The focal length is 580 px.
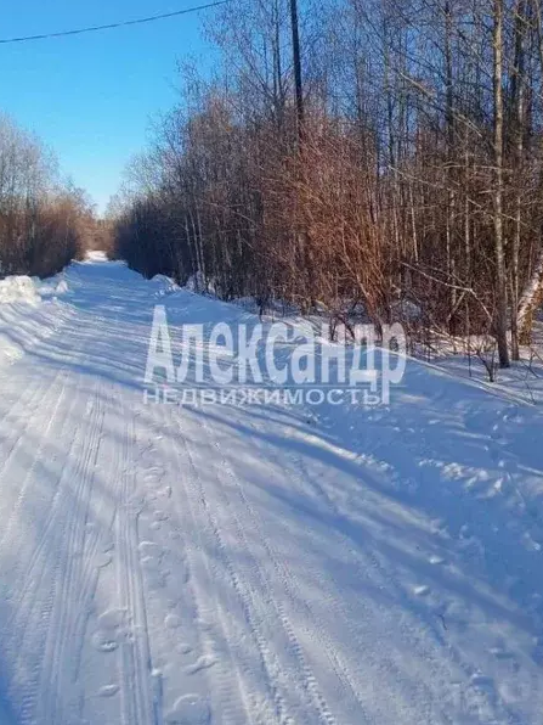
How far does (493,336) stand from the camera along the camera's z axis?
396 inches

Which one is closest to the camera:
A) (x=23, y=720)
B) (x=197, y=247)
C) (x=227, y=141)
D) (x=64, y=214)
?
(x=23, y=720)

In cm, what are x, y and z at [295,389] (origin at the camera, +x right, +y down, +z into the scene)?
(36, 40, 843)

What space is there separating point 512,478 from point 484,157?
5372 mm

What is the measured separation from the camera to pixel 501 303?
8.52 m

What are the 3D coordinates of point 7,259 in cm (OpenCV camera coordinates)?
(-1844, -720, 4042)

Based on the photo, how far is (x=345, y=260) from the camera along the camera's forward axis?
11.4 m

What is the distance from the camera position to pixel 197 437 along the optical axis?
21.1 feet

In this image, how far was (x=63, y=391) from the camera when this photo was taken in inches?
336

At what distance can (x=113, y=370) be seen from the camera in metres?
10.0

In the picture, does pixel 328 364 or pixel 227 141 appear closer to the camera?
pixel 328 364

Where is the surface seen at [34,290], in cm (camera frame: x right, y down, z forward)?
(-1060, -324, 2586)

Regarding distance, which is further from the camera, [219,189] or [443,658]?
[219,189]

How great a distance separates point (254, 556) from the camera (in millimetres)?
3936

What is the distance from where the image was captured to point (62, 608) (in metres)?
3.33

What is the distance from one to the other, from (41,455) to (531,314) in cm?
848

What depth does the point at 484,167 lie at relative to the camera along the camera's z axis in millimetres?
7476

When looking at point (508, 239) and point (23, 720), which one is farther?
point (508, 239)

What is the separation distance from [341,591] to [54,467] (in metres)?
3.19

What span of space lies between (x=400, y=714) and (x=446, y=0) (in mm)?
9068

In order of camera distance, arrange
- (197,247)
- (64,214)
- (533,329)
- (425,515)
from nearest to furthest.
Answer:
(425,515) < (533,329) < (197,247) < (64,214)

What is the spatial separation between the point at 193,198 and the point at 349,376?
21.4m

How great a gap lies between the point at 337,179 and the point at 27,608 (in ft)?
32.8
